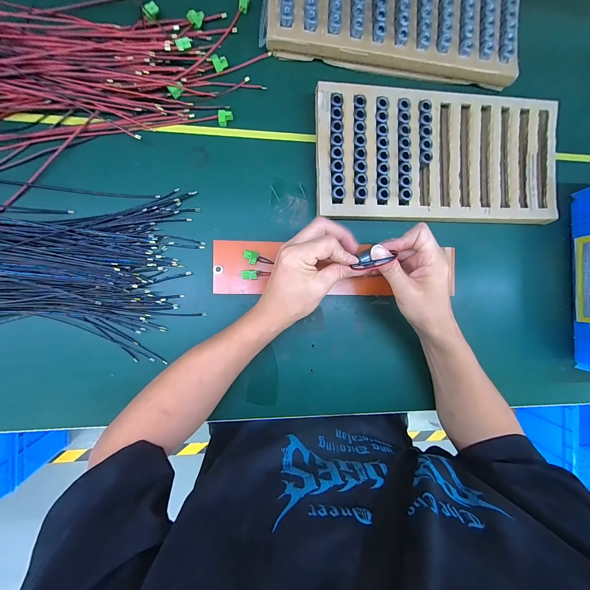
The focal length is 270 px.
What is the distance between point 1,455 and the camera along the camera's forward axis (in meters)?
0.750

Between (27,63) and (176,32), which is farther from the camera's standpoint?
(176,32)

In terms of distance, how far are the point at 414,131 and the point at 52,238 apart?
19.28 inches

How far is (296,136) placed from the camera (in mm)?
379

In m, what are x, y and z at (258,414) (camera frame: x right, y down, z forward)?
(-0.051, 0.167, 0.376)

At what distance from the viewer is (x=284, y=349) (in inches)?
14.89

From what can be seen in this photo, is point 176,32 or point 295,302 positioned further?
point 176,32

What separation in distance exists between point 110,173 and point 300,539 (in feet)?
1.460

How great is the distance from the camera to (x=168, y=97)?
35.5 centimetres

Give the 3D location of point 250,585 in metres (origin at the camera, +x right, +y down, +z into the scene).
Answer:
(-0.029, 0.188, 0.174)

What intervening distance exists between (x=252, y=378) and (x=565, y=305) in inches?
19.86

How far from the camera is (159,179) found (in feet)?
1.180

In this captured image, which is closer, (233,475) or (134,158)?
(233,475)

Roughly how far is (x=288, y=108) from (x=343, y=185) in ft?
0.468

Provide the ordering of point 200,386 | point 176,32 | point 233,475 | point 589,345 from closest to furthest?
point 233,475
point 200,386
point 176,32
point 589,345

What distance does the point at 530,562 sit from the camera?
20.0 centimetres

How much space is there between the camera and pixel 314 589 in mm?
166

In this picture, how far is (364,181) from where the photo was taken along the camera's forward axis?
0.363 m

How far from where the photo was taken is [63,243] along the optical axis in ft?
1.080

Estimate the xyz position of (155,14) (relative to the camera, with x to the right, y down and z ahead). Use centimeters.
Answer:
(-18.1, -36.5, 34.9)

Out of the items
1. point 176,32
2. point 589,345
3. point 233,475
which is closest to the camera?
point 233,475

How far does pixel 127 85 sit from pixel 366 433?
547 mm

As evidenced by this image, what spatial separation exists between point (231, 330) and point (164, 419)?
0.115 m
